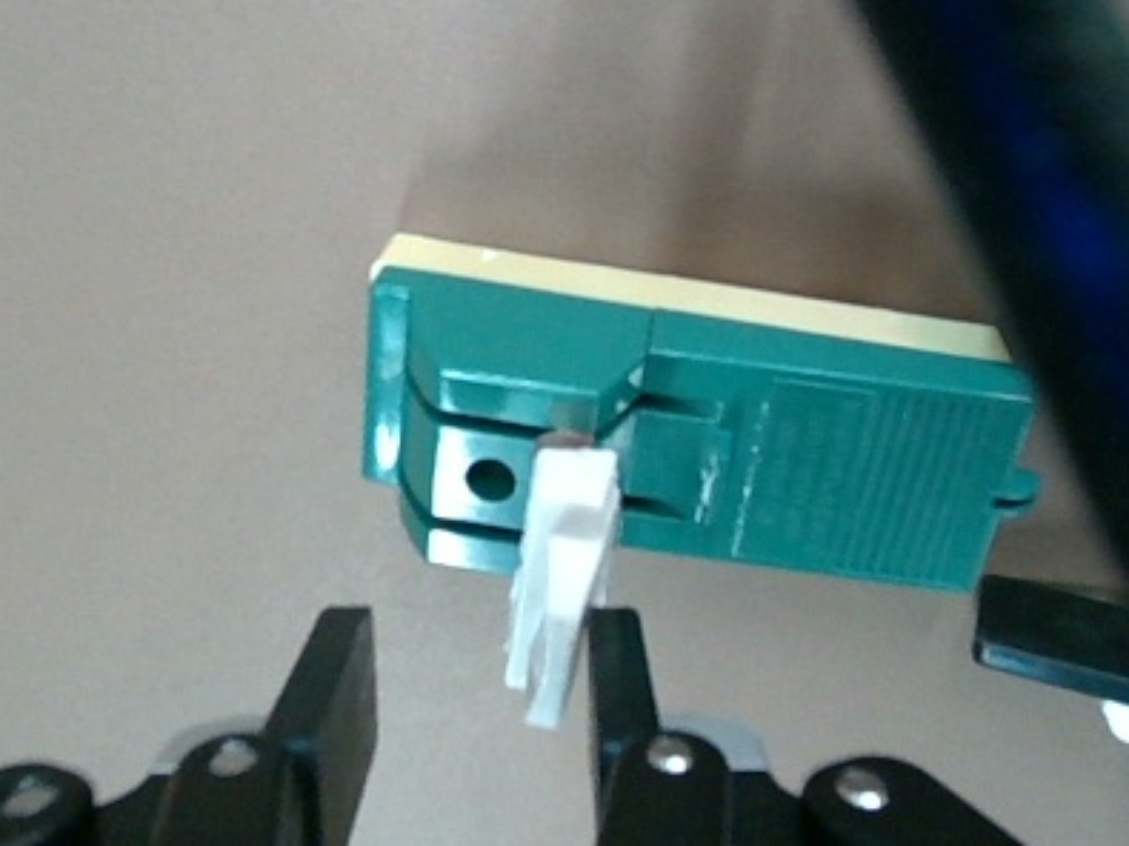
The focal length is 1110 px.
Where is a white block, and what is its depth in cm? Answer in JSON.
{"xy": [564, 578], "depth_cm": 16.5}
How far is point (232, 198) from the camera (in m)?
0.223
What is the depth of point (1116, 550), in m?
0.220
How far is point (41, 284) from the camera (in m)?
0.238
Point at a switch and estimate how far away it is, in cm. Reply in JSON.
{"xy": [698, 450], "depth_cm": 19.4}
